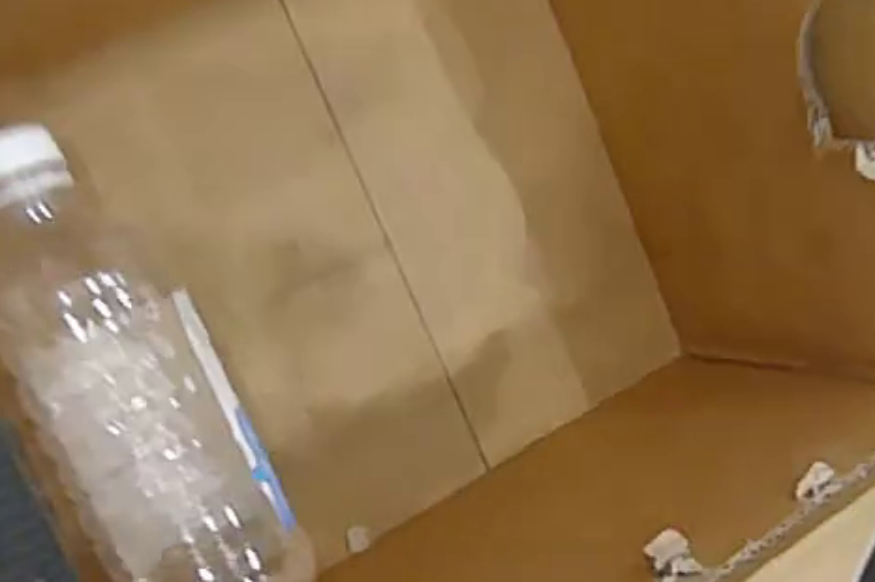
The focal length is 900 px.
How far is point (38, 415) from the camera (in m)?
0.287
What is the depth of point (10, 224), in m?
0.287
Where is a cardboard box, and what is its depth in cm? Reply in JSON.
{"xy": [613, 55], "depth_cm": 37.1}
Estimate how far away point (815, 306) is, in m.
0.338
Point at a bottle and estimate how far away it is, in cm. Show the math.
Pixel: (128, 398)
Opposite edges: (37, 427), (209, 343)
Size in the image = sqrt((209 - 37)^2 + (427 - 343)^2) = 191 px
True size ≈ 6.1 cm
Depth = focal length * true size / size in the image = 900 * 6.1 / 191 = 28.7 cm
